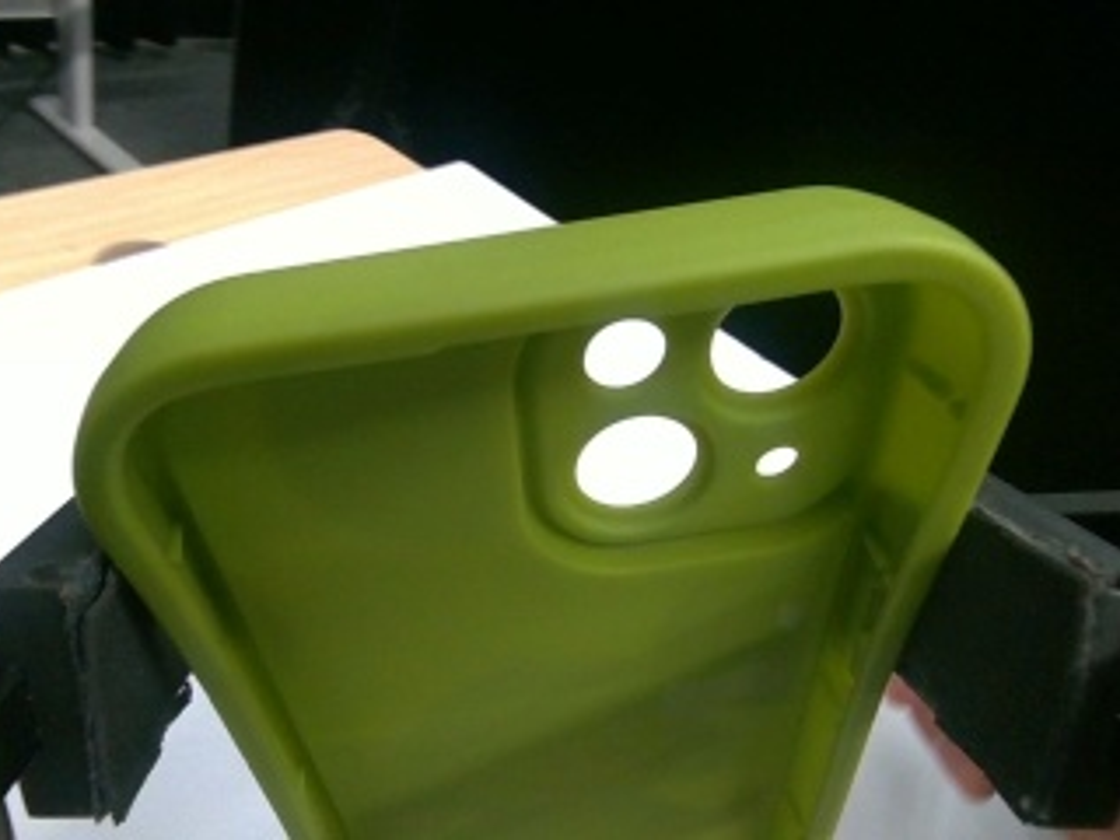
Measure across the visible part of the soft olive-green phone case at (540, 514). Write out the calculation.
True size ≈ 7.9 cm
Opposite edges: (85, 514), (964, 514)
Size in the image = 964 - 85 = 879 px
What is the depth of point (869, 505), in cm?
7.8
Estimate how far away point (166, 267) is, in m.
0.359
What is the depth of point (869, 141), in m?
0.808
